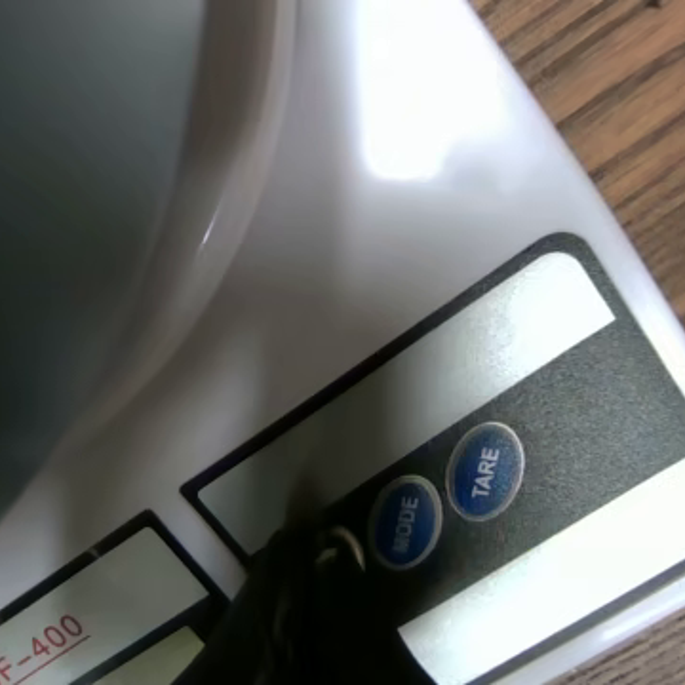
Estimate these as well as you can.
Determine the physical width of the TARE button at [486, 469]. Something like 0.011 m.
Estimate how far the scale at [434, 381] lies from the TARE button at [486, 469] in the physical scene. About 0.016 m apart.
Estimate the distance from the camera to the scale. Maybe 0.088 m.
